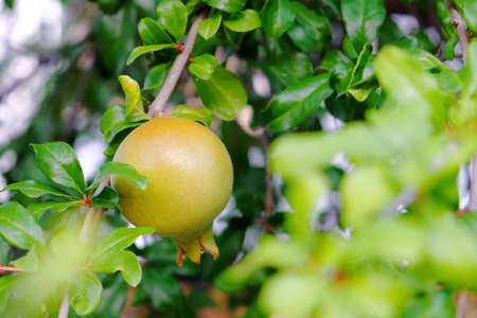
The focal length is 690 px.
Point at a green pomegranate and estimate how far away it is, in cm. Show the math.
Pixel: (176, 182)
Edges: (158, 117), (198, 262)
Size in the image = √((198 − 158)² + (262 − 117)²) = 150 px
Real size ≈ 9.2 cm
Distance = focal length × real size / size in the image = 690 × 9.2 / 150 = 42.3 cm
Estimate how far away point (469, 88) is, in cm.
32.7
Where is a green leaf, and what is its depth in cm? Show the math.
Pixel: (297, 103)
Edges: (267, 123), (329, 78)
Size in the image = √((329 − 267)² + (123 − 78)²) = 77 px
Real size ≈ 5.3 cm
Distance = focal length × real size / size in the image = 690 × 5.3 / 77 = 47.5 cm
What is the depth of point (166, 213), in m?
0.42
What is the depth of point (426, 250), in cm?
26.5
